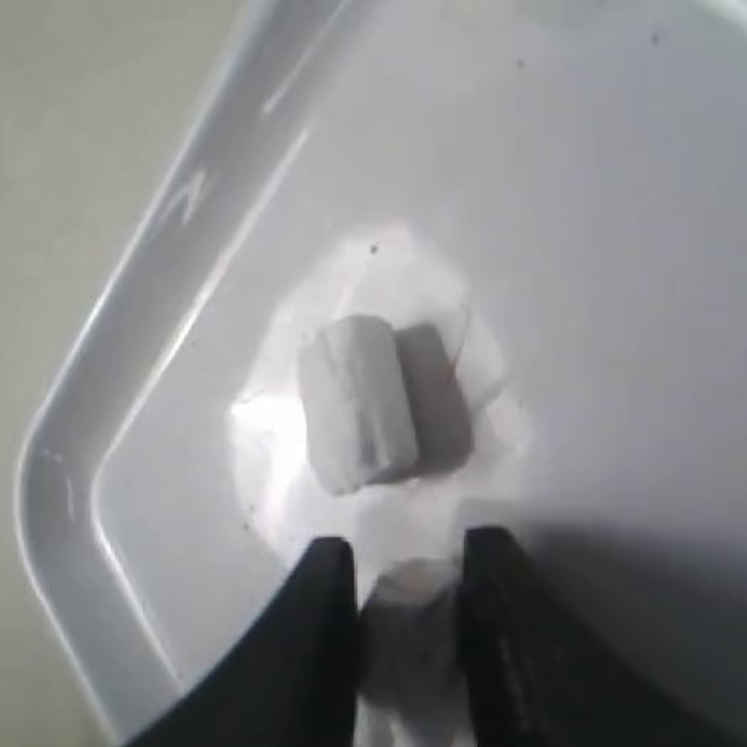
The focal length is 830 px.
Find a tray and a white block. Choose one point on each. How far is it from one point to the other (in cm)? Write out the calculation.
Tray: at (644, 232), depth ≈ 11.8 cm
White block: at (361, 436), depth ≈ 12.9 cm
Gap across the image ≈ 5.0 cm
Depth gap = 12.9 − 11.8 = 1.1 cm
Straight-line distance = √(gap across the image² + depth gap²) = √(5.0² + 1.1²) = 5.1 cm
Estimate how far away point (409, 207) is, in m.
0.14
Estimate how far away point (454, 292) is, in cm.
13.7
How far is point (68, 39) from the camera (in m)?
0.20
